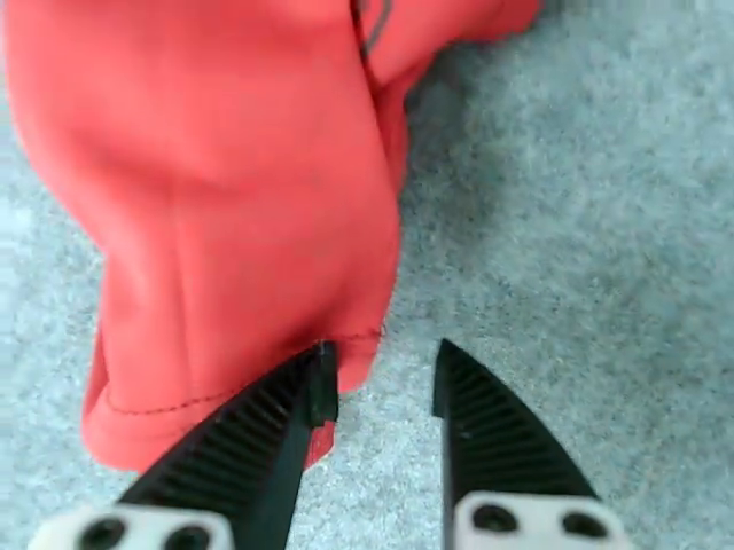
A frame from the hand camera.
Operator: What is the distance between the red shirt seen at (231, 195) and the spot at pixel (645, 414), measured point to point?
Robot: It comes to 13.2 cm.
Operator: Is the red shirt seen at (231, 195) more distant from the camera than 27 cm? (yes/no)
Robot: no
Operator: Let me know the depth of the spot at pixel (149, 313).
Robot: Estimated at 11.7 cm.
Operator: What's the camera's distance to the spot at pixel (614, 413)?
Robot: It's 15.4 cm away.
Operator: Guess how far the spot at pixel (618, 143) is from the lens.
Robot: About 13.9 cm.
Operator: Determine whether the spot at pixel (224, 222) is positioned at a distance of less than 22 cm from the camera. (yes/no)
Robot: yes
